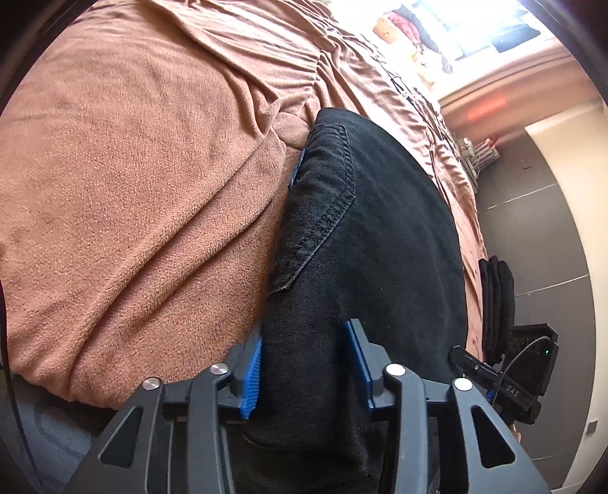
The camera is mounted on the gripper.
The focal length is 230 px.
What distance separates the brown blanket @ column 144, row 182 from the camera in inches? 4.2
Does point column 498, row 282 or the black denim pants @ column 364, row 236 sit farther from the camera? point column 498, row 282
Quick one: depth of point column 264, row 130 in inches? 6.9
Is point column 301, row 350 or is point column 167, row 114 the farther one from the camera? point column 167, row 114
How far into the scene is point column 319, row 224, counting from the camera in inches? 4.8
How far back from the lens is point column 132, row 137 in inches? 4.0
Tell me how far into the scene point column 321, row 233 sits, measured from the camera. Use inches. 4.7
